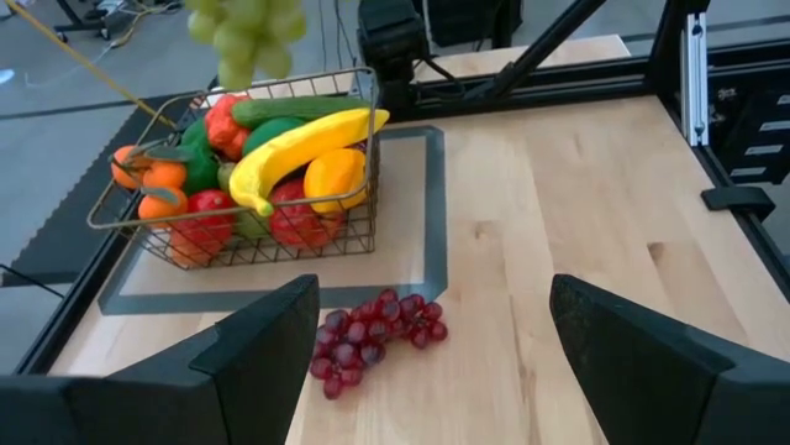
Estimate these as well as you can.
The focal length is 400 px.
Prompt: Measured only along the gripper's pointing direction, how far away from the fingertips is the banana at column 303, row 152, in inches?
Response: approx. 11.7 in

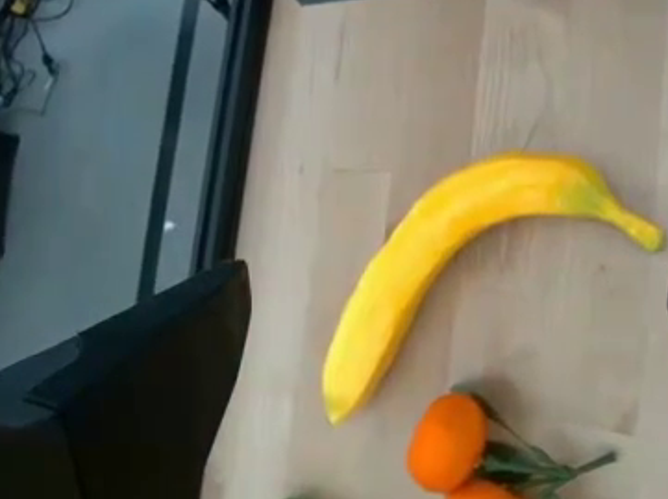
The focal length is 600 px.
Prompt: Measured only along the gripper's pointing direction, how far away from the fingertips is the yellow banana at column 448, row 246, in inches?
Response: approx. 6.5 in

